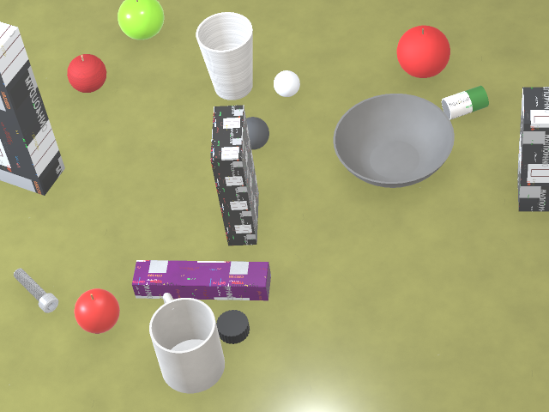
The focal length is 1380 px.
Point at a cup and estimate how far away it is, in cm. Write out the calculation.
Position in the image: (227, 53)
Endpoints: (223, 12), (226, 99)
Apparent size = √((226 - 223)² + (99 - 12)²) = 87 px
Actual size ≈ 13.1 cm
Distance = focal length × actual size / apparent size = 1380 × 13.1 / 87 = 207.8 cm
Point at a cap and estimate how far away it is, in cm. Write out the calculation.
Position in the image: (232, 326)
Endpoints: (229, 310), (237, 342)
Apparent size = √((237 - 229)² + (342 - 310)²) = 33 px
Actual size ≈ 4.6 cm
Distance = focal length × actual size / apparent size = 1380 × 4.6 / 33 = 192.4 cm
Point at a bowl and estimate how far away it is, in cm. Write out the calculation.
Position in the image: (394, 140)
Endpoints: (334, 140), (453, 140)
Apparent size = 453 - 334 = 119 px
Actual size ≈ 16.8 cm
Distance = focal length × actual size / apparent size = 1380 × 16.8 / 119 = 194.8 cm
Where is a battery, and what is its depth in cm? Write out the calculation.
Position in the image: (465, 102)
Endpoints: (444, 109), (487, 95)
Apparent size = √((487 - 444)² + (109 - 95)²) = 45 px
Actual size ≈ 6.6 cm
Distance = focal length × actual size / apparent size = 1380 × 6.6 / 45 = 202.4 cm
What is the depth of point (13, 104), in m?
1.86
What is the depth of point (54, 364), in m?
1.82
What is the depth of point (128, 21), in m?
2.15
